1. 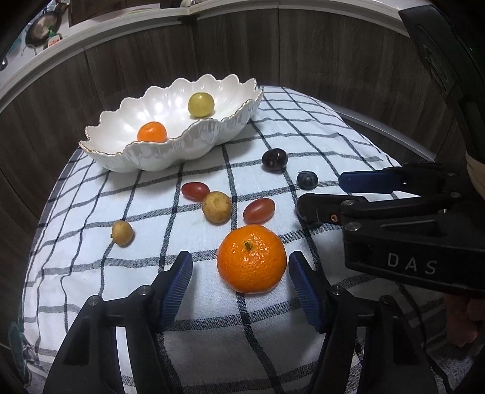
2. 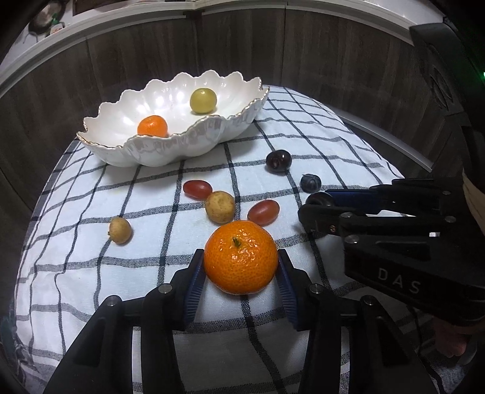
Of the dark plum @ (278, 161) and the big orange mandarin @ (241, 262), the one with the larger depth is the dark plum.
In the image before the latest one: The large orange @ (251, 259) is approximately 0.043 m in width.
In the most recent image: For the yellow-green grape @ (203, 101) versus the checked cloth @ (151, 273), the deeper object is the yellow-green grape.
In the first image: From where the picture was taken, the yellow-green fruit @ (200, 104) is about 0.272 m away.
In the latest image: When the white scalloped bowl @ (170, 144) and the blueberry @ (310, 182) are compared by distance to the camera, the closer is the white scalloped bowl.
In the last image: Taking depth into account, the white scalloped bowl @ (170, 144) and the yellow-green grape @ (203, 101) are 0.162 m apart.
